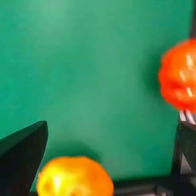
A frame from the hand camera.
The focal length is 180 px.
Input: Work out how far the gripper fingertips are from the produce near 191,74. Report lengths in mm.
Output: 128mm
